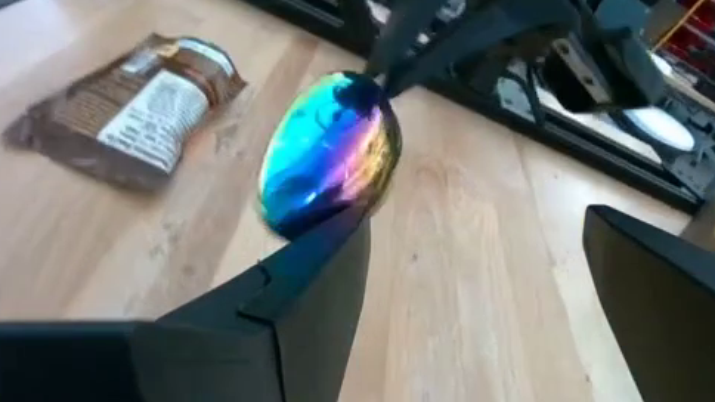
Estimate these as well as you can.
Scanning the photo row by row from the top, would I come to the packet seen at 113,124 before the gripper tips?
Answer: Yes.
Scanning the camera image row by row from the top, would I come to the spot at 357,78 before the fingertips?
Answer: Yes.
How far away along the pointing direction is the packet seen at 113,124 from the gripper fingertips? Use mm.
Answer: It's 146 mm.
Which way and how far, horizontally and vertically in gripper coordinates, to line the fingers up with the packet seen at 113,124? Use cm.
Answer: Move the gripper 18.1 cm left and 2.5 cm down.
